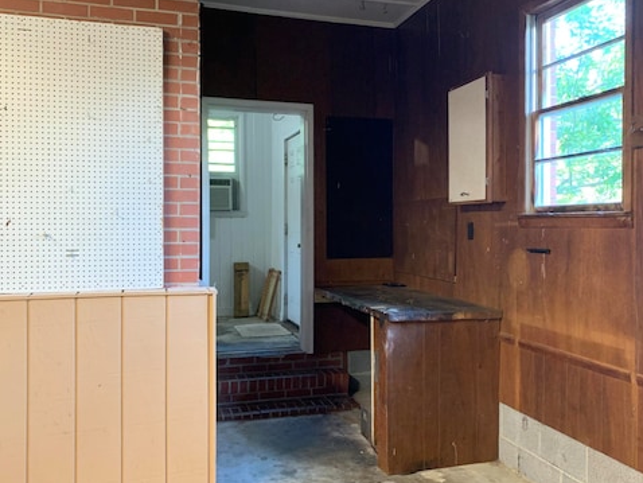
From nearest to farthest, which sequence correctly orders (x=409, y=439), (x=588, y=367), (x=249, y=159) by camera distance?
1. (x=588, y=367)
2. (x=409, y=439)
3. (x=249, y=159)

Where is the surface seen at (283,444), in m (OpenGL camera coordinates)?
(-0.23, -1.25, -3.56)

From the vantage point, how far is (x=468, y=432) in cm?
319

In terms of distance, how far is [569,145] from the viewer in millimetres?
2716

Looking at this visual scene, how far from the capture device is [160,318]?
2.63m

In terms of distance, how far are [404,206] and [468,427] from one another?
1919 mm

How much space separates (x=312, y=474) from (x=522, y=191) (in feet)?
6.18

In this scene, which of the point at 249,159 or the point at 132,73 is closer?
the point at 132,73

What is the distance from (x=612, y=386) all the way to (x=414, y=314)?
3.38 ft

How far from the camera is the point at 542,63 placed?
290cm

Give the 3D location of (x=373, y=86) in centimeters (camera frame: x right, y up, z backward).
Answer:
(43, 129, -472)

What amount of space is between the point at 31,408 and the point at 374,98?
3.35 metres

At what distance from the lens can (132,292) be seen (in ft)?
8.53

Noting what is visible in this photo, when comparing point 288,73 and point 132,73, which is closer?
point 132,73

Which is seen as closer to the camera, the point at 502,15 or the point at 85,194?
the point at 85,194

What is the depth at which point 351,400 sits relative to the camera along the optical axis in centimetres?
439

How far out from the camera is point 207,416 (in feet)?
8.81

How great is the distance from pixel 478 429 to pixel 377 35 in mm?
3192

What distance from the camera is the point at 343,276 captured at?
184 inches

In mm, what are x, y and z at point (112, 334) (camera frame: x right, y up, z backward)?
(-916, -407, -2584)

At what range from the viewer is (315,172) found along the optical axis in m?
4.64

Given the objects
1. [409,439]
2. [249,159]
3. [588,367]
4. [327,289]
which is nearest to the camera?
[588,367]

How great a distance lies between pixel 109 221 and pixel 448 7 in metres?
2.62
